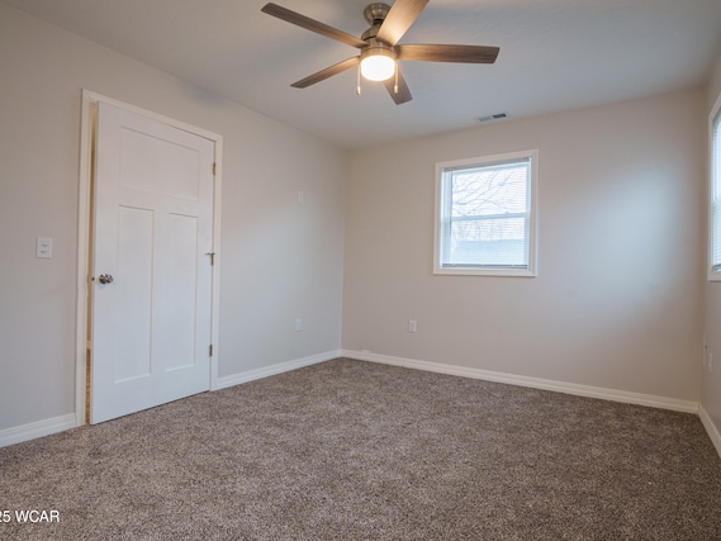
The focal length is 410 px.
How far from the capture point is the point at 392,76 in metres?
2.42

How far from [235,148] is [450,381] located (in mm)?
2864

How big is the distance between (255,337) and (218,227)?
3.54 feet

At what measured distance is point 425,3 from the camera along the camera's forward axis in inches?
70.7

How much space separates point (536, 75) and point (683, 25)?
86 cm

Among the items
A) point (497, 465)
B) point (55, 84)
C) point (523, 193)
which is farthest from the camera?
point (523, 193)

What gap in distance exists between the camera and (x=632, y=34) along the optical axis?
2383 mm

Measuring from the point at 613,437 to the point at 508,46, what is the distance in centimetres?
255

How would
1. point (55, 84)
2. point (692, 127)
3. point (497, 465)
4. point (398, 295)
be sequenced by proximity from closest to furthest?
point (497, 465), point (55, 84), point (692, 127), point (398, 295)

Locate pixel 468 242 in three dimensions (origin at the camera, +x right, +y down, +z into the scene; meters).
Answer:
(1.10, -0.28, 4.11)

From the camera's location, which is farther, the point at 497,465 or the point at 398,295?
the point at 398,295

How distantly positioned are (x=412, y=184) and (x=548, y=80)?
5.62ft

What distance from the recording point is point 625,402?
10.6ft

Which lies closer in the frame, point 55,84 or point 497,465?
point 497,465

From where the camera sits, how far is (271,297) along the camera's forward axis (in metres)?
4.00

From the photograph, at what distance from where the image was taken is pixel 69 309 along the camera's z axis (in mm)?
2594

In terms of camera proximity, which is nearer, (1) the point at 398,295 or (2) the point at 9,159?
(2) the point at 9,159

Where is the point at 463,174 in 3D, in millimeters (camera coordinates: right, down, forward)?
(1058, -990, 4163)

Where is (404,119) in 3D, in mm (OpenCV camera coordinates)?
(423, -1428, 3848)

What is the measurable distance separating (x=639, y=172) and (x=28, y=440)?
4.59 meters

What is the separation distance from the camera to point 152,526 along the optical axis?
1612 mm

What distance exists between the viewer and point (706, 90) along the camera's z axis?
9.62ft

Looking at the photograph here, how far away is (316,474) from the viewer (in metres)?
2.02
